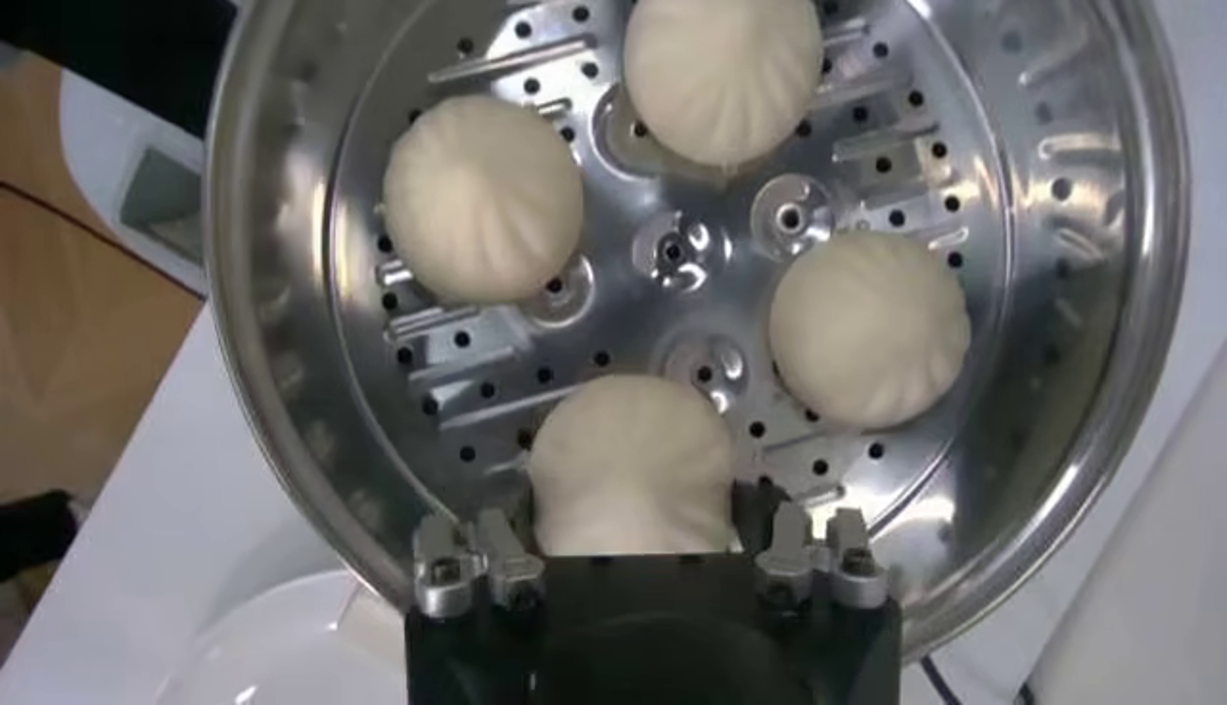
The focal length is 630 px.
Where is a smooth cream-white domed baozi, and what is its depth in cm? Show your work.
Pixel: (484, 186)
Opposite edges: (483, 96), (483, 301)
Size in pixels = 301 − 96 = 205 px
Physical size ≈ 7.3 cm
Depth = focal length × physical size / size in pixels = 630 × 7.3 / 205 = 22.4 cm
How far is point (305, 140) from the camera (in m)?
0.228
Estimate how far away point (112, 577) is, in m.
0.414
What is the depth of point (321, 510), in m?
0.191
